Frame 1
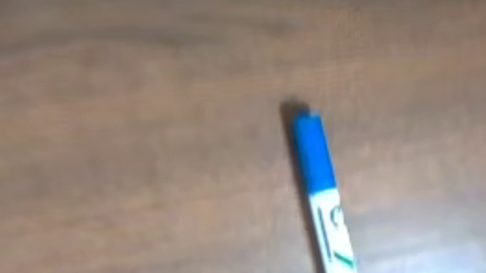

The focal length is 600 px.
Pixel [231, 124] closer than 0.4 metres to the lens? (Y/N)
Y
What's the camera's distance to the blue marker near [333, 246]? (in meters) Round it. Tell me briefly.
The blue marker near [333, 246] sits about 0.29 metres away.
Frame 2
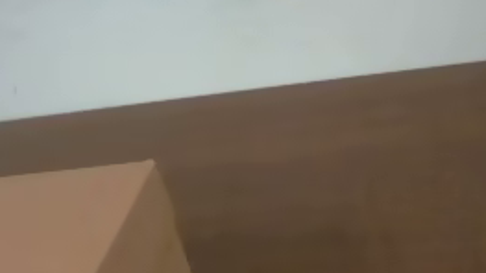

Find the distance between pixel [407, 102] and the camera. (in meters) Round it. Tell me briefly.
Around 0.54 metres.
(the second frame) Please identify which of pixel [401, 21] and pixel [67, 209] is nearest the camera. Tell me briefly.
Going with pixel [67, 209].
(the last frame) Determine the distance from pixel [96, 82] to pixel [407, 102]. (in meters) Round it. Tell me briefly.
Best guess: 0.33 metres.
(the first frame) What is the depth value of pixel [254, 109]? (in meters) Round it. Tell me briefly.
I'd say 0.30 metres.
